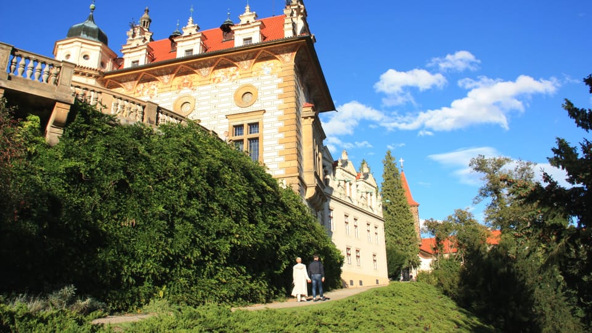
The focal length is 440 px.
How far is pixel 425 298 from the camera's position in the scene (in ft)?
58.3

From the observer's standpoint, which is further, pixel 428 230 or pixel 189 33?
pixel 428 230

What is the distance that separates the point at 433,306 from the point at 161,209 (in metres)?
11.3

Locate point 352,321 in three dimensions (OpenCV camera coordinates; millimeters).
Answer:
(1413, 3883, 11047)

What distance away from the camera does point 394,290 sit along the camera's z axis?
17438 millimetres

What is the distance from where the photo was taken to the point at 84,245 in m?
9.79

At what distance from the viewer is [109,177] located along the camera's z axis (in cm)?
1070

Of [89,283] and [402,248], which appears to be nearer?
[89,283]

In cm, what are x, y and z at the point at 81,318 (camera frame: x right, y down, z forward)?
(-342, 242, 703)

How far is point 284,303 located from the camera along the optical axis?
1378cm

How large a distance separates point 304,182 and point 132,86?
11644 millimetres

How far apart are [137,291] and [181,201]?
2.41m

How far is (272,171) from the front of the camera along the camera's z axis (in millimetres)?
22234

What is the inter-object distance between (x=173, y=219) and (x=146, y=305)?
86.9 inches

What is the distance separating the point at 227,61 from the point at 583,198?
18323 mm

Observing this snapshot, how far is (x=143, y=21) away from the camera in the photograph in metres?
38.2

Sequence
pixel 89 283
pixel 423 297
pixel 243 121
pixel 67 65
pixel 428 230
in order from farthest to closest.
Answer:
pixel 428 230 > pixel 243 121 > pixel 423 297 > pixel 67 65 > pixel 89 283

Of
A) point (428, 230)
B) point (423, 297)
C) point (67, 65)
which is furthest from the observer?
point (428, 230)

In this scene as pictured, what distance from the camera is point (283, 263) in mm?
14602

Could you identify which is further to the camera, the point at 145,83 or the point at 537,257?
the point at 145,83

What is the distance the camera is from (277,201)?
1534 cm

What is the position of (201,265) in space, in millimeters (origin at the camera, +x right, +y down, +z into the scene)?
(-2435, 2546, 11352)

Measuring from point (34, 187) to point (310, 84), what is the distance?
19941mm
